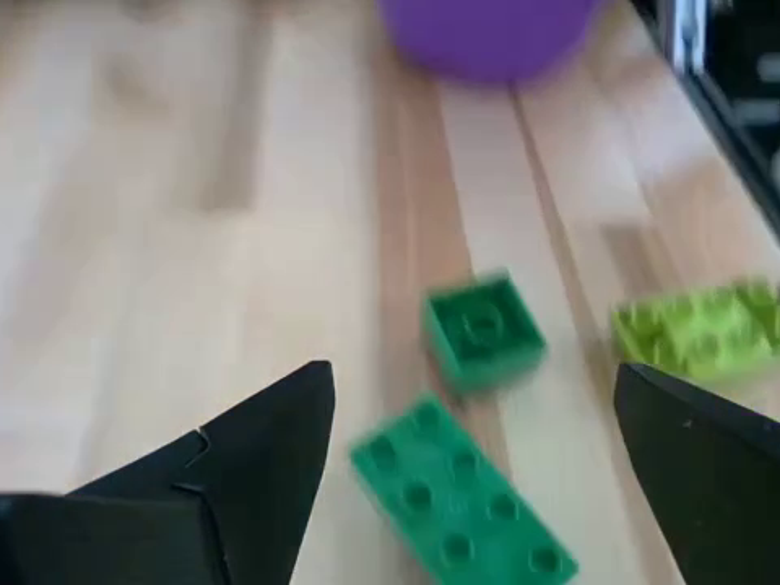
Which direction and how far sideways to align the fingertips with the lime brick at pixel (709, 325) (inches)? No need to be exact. Right by 3 in.
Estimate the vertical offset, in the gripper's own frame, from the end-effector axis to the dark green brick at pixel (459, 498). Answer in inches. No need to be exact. Down by 2 in.
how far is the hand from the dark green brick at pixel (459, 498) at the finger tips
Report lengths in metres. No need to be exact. 0.05 m.
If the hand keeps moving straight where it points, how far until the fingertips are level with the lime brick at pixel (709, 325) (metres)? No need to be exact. 0.07 m.
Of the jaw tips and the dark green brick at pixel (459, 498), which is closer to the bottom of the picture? The dark green brick at pixel (459, 498).
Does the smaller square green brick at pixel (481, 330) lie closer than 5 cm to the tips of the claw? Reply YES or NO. NO.
